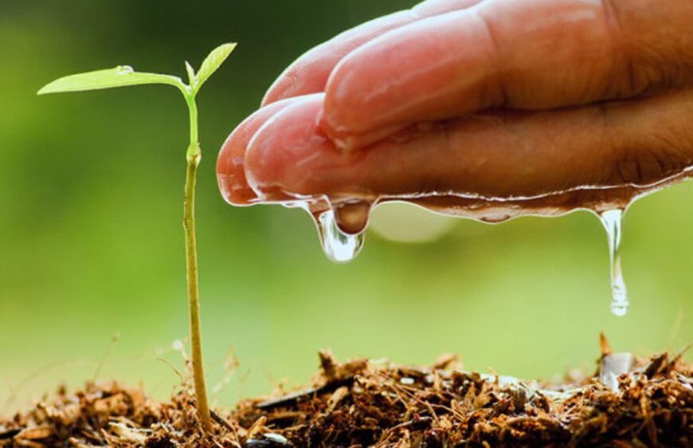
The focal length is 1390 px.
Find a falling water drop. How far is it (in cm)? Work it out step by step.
Pixel: (615, 258)
Endpoints: (611, 210), (620, 316)
Apparent size = sqrt((620 - 611)^2 + (316 - 210)^2) = 106 px
True size: about 2.1 cm
Distance from the camera = focal length * true size / apparent size = 1390 * 2.1 / 106 = 27.5 cm
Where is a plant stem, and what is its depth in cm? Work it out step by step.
Pixel: (193, 266)
Endpoints: (188, 96), (207, 431)
Apparent size = sqrt((207 - 188)^2 + (431 - 96)^2) = 336 px
True size: about 5.5 cm
Distance from the camera = focal length * true size / apparent size = 1390 * 5.5 / 336 = 22.8 cm
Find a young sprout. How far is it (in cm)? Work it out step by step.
Pixel: (191, 174)
Endpoints: (150, 76), (210, 426)
Apparent size = sqrt((210 - 150)^2 + (426 - 76)^2) = 355 px
True size: about 5.8 cm
Distance from the camera = focal length * true size / apparent size = 1390 * 5.8 / 355 = 22.7 cm
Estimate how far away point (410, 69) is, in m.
0.213
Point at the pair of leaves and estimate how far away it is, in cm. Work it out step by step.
Pixel: (140, 77)
Endpoints: (38, 92), (228, 56)
Apparent size = sqrt((228 - 38)^2 + (92 - 56)^2) = 193 px
True size: about 3.1 cm
Distance from the camera = focal length * true size / apparent size = 1390 * 3.1 / 193 = 22.3 cm
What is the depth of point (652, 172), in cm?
24.4
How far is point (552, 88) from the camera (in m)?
0.225
